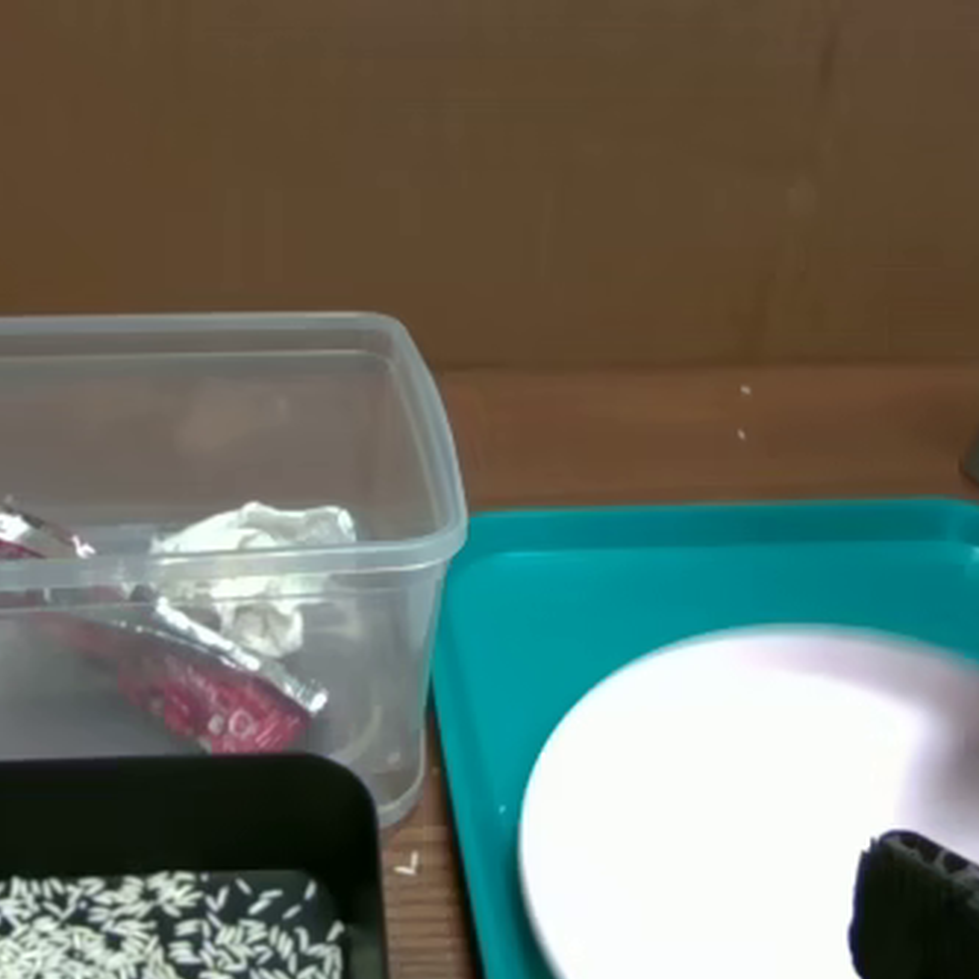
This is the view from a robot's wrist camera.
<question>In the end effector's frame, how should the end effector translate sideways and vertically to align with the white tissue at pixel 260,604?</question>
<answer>Left by 0.037 meters; down by 0.056 meters.</answer>
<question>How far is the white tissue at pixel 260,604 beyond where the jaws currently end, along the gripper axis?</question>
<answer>0.147 meters.</answer>
